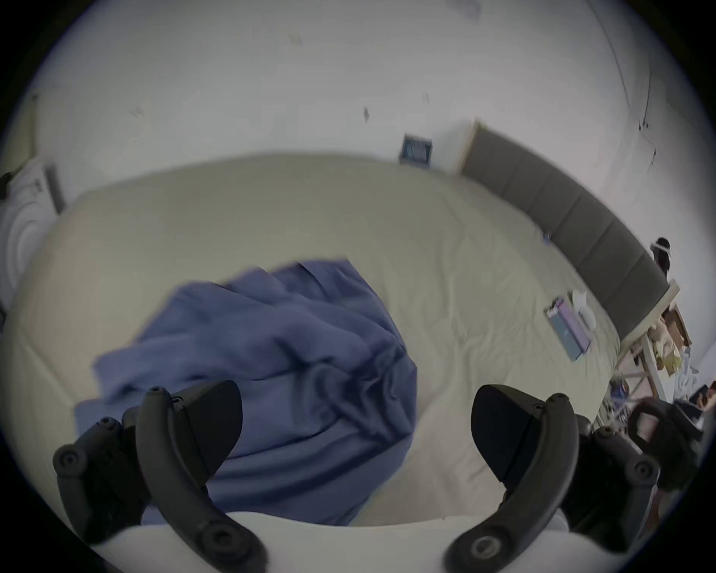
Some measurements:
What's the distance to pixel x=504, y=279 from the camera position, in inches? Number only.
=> 16.4
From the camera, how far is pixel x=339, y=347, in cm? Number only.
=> 18.8
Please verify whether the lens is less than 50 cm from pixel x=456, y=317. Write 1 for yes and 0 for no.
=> 1
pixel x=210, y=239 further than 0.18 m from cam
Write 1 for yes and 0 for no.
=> 1
